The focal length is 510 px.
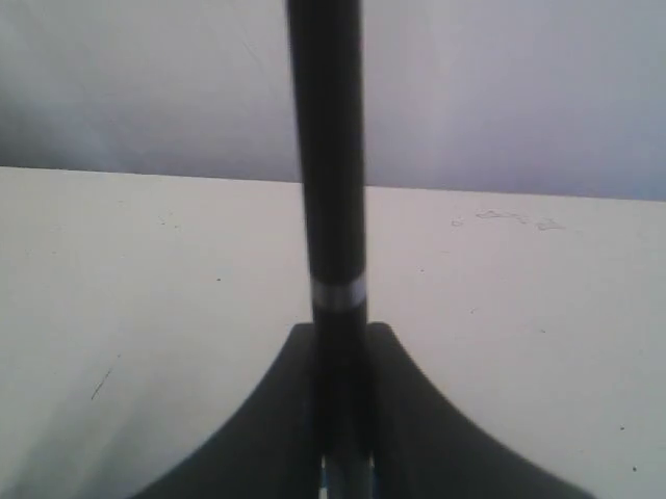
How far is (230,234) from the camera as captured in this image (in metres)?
0.531

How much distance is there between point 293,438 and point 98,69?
695 millimetres

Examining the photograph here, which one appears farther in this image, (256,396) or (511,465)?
(256,396)

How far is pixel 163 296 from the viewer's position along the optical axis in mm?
493

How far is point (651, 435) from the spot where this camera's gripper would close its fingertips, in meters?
0.268

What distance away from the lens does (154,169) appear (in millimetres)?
773

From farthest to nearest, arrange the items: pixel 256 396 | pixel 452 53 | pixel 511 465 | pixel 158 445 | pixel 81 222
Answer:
pixel 81 222
pixel 452 53
pixel 158 445
pixel 256 396
pixel 511 465

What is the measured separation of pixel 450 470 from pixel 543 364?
313 mm

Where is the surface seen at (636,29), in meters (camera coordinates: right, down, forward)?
(0.221, -0.144, 0.376)

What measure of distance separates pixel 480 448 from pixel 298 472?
26mm

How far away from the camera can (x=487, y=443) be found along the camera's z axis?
71 millimetres

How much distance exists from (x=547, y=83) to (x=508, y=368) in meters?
0.238

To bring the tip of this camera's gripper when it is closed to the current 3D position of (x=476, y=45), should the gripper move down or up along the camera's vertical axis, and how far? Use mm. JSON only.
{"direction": "up", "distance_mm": 185}

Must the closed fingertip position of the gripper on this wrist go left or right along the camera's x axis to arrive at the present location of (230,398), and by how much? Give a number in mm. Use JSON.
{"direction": "left", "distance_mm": 79}

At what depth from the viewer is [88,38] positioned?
2.055ft

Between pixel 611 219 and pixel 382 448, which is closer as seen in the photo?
pixel 382 448

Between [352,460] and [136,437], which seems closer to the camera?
[352,460]

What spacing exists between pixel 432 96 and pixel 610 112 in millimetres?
149

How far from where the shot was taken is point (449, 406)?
0.269 ft

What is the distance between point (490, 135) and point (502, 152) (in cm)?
2.2

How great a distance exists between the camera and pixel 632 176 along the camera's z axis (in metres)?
0.459

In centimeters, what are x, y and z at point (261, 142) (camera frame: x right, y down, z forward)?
(-8.7, -10.3, 63.2)

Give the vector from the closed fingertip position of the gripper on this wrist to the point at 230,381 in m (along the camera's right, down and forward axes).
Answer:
(-0.081, 0.088, 0.285)

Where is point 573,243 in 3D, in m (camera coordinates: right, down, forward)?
(0.188, 0.013, 0.402)

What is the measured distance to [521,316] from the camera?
37.2 cm

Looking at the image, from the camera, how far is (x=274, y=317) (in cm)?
43.7

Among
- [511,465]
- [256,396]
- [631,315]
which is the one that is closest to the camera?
[511,465]
